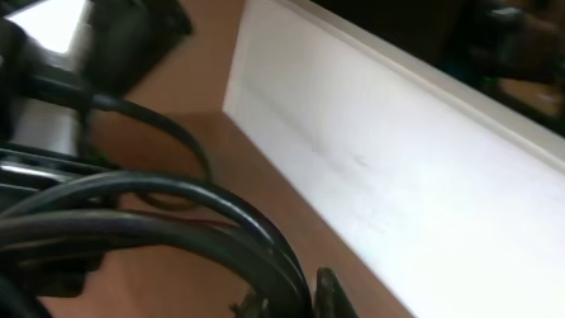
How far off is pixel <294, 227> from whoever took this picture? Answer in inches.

That's 33.8 in.

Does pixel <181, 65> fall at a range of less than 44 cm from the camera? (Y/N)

N

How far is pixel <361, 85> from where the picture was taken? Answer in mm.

782 mm or so.

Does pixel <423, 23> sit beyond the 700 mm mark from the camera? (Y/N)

Y

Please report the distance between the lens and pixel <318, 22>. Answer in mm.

Depth: 859 mm.

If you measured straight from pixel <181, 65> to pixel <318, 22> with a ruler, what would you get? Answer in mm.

About 384 mm.

